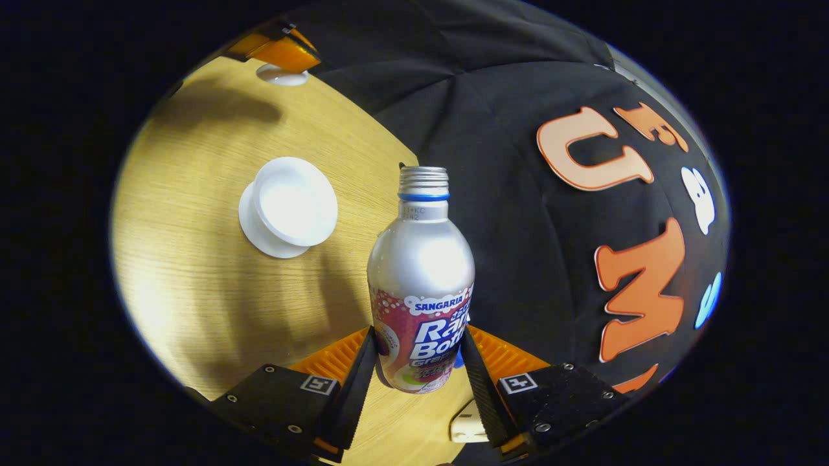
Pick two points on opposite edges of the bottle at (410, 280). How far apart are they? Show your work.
Real size ≈ 5.2 cm
Endpoints: (368, 280), (474, 280)
Apparent size = 474 - 368 = 106 px
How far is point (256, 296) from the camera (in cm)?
13.4
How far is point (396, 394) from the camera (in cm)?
21.6
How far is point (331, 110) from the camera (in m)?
0.361
